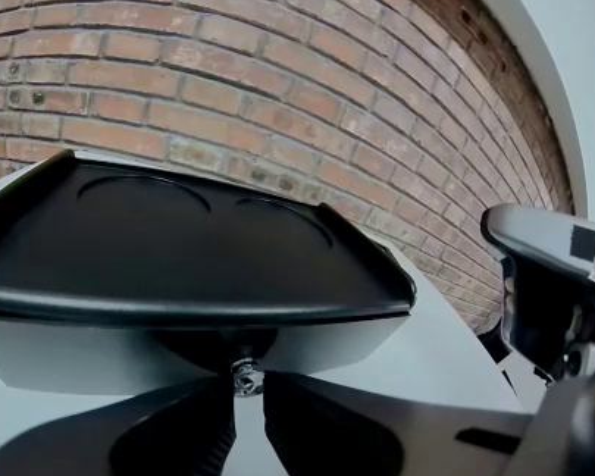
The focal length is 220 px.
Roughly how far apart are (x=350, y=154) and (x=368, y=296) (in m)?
0.404

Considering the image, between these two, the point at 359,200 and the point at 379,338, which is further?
the point at 359,200

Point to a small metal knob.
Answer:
(244, 376)

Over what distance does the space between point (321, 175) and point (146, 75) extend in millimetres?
394

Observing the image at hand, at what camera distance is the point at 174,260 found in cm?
9.5

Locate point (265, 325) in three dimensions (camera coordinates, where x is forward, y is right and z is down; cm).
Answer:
(10.1, -1.4, 4.2)

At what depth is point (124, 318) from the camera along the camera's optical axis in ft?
0.219

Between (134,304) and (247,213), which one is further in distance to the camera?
(247,213)

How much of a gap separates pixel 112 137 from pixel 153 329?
44.8 cm

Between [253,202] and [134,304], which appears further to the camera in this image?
[253,202]

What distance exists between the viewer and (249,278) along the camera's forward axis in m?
0.109

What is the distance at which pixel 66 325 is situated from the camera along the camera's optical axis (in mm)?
53

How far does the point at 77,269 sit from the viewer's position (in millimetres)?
65

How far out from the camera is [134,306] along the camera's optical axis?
0.070 metres

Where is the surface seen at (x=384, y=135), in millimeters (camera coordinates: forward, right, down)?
(475, 195, -223)

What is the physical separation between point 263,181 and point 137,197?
35.2 cm

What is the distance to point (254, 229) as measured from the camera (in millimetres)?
144

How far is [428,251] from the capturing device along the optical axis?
0.696 metres
